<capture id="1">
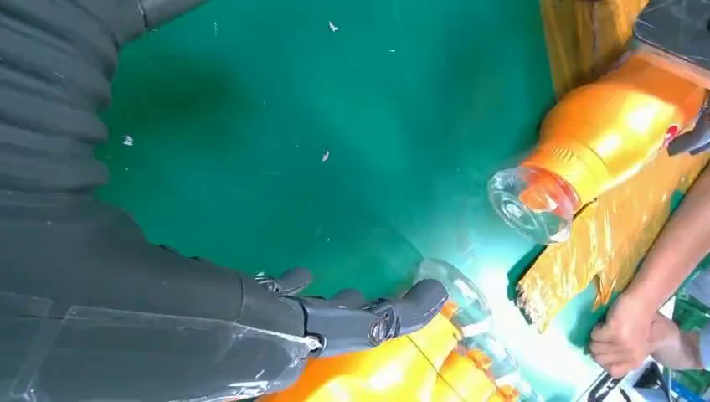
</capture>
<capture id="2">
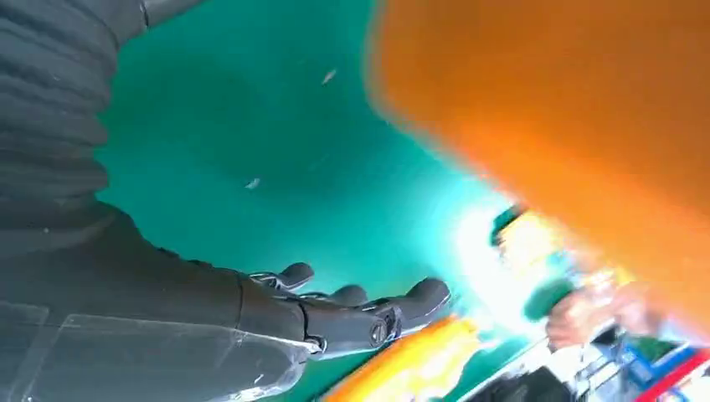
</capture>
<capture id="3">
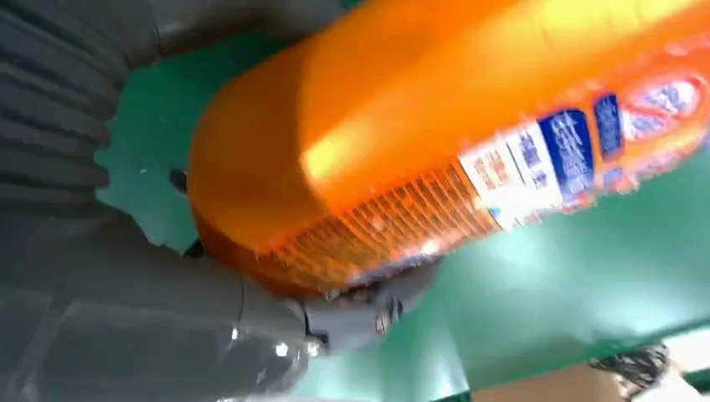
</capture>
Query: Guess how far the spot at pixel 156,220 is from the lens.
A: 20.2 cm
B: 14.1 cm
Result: A
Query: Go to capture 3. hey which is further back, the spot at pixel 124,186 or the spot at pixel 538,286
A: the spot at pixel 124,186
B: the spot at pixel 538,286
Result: B
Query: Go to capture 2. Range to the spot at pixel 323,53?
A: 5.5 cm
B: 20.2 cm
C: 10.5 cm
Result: B
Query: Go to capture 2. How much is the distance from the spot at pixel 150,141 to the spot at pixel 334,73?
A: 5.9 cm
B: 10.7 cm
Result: B
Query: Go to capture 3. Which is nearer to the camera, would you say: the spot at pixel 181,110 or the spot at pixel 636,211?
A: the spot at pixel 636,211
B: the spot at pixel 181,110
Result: B
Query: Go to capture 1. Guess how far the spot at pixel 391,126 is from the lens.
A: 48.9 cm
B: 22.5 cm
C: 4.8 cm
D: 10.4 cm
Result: B
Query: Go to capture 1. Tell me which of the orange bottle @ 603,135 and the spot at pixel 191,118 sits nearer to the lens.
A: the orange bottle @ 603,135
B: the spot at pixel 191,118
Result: B
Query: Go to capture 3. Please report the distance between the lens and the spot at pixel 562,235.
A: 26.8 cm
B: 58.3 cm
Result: A
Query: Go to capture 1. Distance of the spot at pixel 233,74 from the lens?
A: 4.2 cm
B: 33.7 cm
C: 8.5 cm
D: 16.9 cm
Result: D
